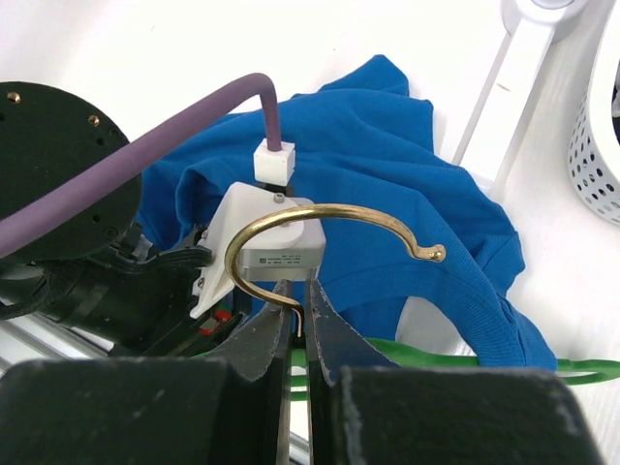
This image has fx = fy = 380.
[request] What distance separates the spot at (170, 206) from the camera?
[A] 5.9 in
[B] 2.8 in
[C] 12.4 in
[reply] [C]
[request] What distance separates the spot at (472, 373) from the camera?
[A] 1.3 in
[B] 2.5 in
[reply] [A]
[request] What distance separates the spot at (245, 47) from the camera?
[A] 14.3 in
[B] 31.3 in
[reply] [A]
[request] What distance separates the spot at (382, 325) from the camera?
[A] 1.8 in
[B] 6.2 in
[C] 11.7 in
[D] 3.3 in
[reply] [C]
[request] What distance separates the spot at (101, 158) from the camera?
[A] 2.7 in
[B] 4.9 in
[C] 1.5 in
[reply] [B]
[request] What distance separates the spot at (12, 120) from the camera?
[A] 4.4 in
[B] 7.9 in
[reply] [A]
